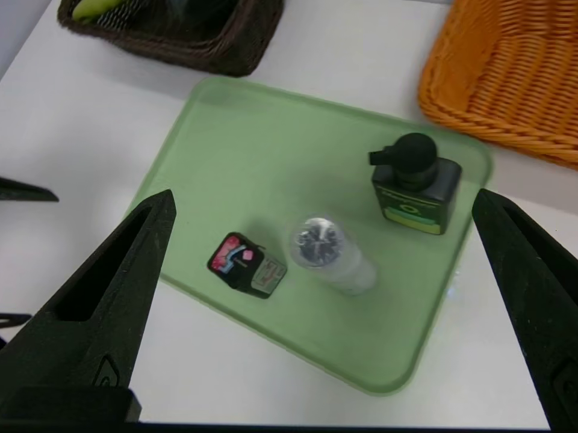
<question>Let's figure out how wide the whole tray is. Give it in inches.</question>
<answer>11 inches</answer>
